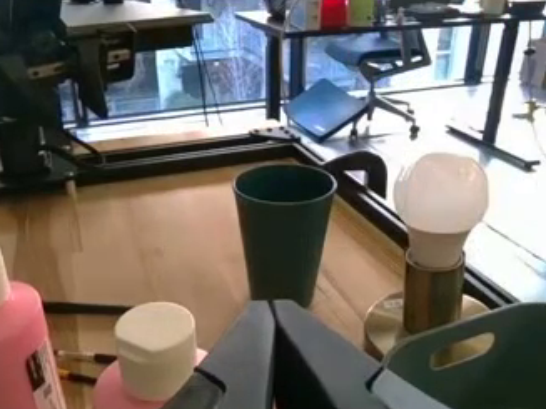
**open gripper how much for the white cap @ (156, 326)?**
about 25 millimetres

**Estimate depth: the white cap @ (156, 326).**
about 178 millimetres

